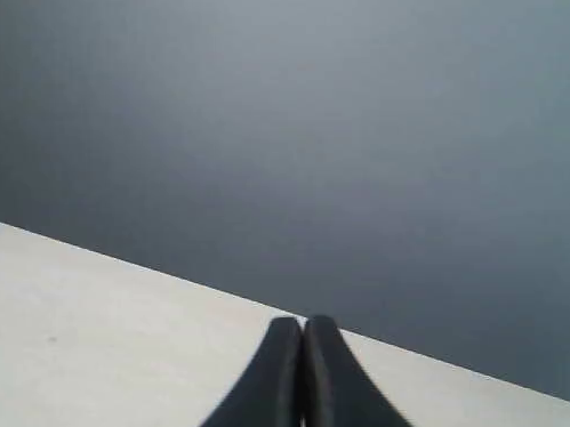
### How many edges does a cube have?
A cube has twelve edges.

### Estimate the distance between the camera and the spot at (113, 335). Use a full sentence.
The distance from the camera to the spot at (113, 335) is 562mm.

### The spot at (539, 378): less than 780mm from camera?
No.

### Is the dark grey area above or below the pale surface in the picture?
Above the pale surface.

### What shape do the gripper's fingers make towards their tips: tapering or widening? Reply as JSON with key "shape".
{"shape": "tapering"}

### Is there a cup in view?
No, there is no cup in view.

### Could you figure out which of the pale table at (67, 361) and the spot at (103, 201) is farther away? Use a full sentence.
Given the pale table at (67, 361) and the spot at (103, 201), the farther one from the lens is the spot at (103, 201).

### How much distance separates the camera from the spot at (192, 305)? Use a full sentence.
The distance from the camera to the spot at (192, 305) is 689mm.

